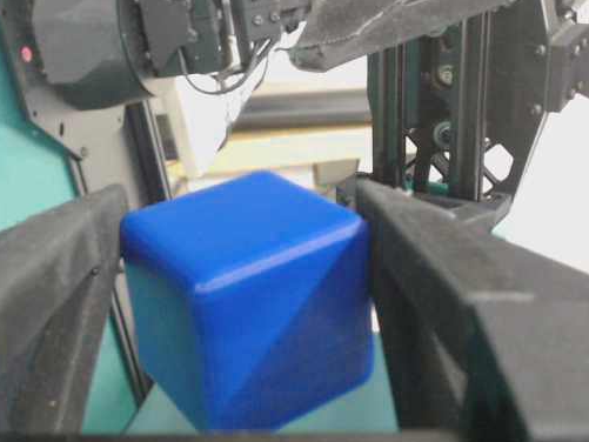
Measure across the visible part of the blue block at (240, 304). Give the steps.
Real size ≈ 4.7 cm
Edge pixels: (134, 321), (367, 284)
Apparent size = √((367 - 134)² + (321 - 284)²) = 236 px
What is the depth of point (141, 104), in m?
0.742
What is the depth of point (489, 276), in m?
0.098
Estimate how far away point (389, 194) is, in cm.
14.4
